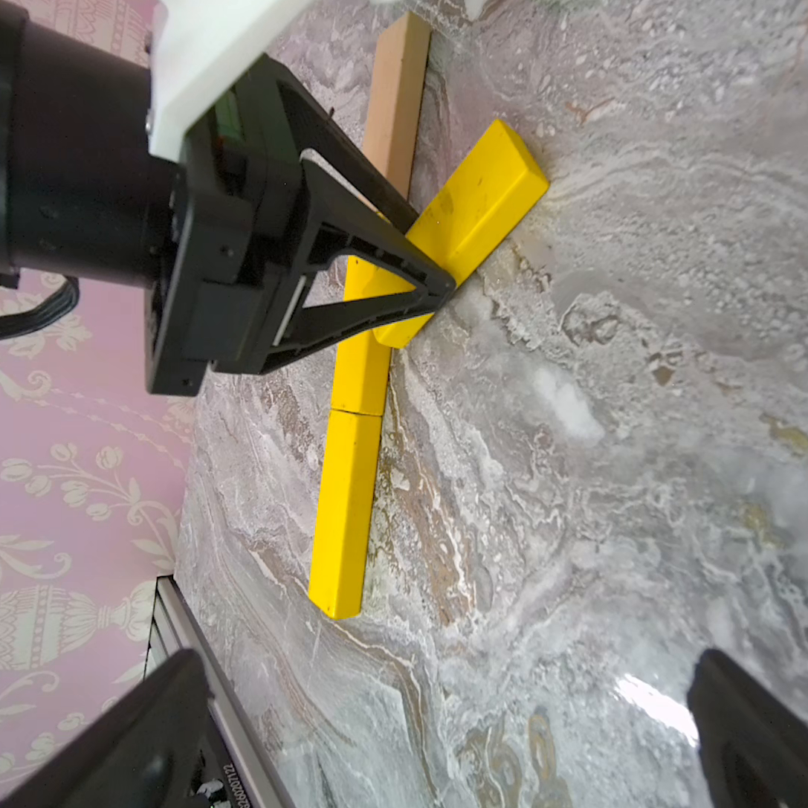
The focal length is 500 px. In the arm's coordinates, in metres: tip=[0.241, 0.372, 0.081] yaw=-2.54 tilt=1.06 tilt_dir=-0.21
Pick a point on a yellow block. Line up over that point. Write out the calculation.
Yellow block: pixel (354, 432)
Where the gripper would land: (639, 631)
Error right in the image ~ -0.129 m
Error up in the image ~ 0.064 m
Image right, in the arm's axes = (cos(yaw), sin(yaw)) = (cos(-2.54), sin(-2.54)) = (-0.824, -0.566)
Image up, in the arm's axes = (-sin(yaw), cos(yaw)) = (0.566, -0.824)
Move = error right * image right + error up * image up = -0.129 * (-0.824, -0.566) + 0.064 * (0.566, -0.824) = (0.143, 0.020) m
Goal = tip + move = (0.241, 0.372) + (0.143, 0.020) = (0.384, 0.392) m
Length of the move = sqrt(0.143**2 + 0.020**2) = 0.144 m
Lined up before the move (within 0.02 m)? 0.144 >= 0.02, so no
